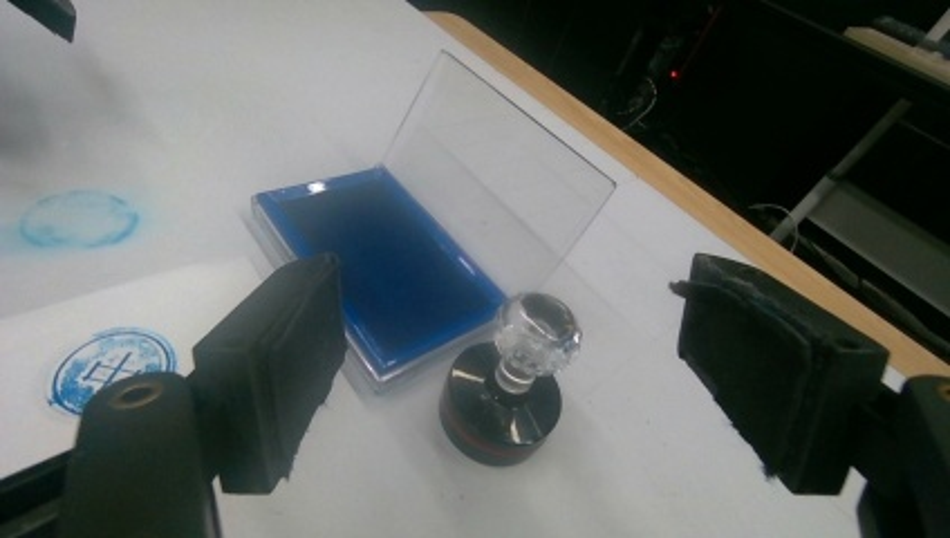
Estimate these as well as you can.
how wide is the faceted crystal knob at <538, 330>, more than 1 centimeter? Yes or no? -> yes
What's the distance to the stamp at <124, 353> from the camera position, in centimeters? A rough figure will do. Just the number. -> 21
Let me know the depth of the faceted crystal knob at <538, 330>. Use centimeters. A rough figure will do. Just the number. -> 18
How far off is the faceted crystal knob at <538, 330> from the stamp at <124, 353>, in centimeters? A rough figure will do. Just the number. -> 17
